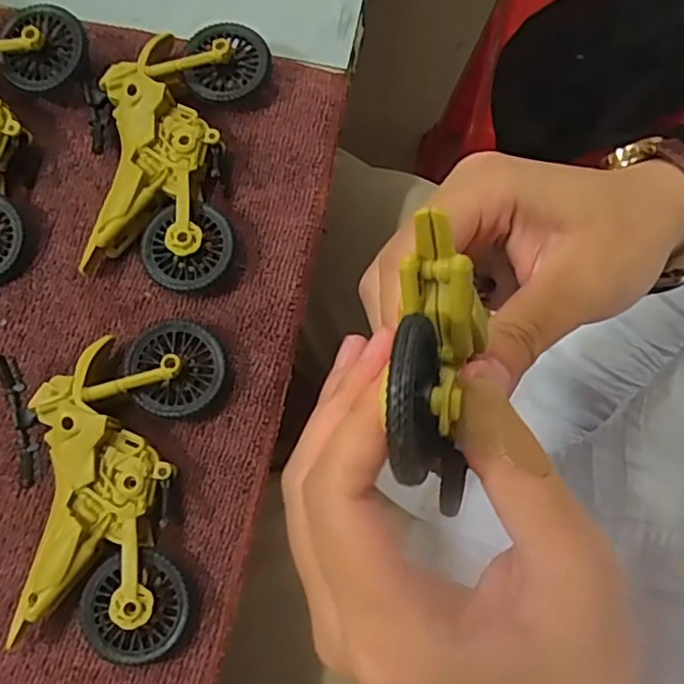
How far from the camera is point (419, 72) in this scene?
125.6cm

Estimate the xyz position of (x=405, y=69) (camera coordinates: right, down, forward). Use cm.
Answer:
(12.5, -53.7, 124.5)

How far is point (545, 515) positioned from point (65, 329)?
0.630 feet

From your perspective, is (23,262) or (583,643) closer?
(583,643)

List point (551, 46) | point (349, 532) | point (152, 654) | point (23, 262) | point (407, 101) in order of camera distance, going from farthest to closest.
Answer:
point (407, 101), point (551, 46), point (23, 262), point (152, 654), point (349, 532)

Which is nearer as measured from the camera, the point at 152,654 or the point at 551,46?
the point at 152,654

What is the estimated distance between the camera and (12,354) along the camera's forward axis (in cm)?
24.5

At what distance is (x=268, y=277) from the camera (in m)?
0.258

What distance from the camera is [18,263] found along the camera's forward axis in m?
0.254

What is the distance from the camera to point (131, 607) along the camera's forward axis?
21.0cm

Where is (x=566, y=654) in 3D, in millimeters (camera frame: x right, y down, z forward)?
(52, 72, 146)

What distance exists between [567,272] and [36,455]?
0.626 ft

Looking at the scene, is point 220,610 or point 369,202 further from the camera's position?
point 369,202

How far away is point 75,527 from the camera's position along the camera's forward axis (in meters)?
0.212

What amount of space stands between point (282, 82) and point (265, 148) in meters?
0.036

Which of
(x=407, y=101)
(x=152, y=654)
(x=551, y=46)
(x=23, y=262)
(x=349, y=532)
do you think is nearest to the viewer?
(x=349, y=532)

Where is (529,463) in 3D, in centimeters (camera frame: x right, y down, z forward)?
(4.4, 2.9, 14.9)

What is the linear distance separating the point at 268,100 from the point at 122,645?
0.222 meters

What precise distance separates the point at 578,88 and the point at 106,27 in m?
0.461

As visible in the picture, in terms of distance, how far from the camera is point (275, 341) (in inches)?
9.93

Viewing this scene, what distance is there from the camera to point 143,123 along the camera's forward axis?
25.3 centimetres

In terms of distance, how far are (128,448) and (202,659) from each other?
0.078 meters

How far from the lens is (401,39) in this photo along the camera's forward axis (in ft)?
3.931
